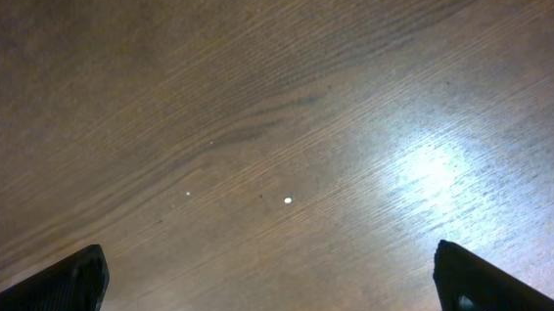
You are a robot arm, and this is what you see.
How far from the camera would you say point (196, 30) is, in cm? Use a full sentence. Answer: Seen from the camera, point (196, 30) lies at a depth of 21.2cm.
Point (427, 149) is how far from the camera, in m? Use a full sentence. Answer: The estimated depth of point (427, 149) from the camera is 0.255m.
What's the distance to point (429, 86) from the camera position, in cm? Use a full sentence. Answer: From the lens, point (429, 86) is about 23.9cm away.
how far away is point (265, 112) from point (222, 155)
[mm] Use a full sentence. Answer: Between point (222, 155) and point (265, 112), the distance is 47mm.
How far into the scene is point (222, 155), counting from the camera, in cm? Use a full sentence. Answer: The z-distance from the camera to point (222, 155) is 24.2cm.
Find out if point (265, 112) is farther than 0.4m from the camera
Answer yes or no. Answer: No.
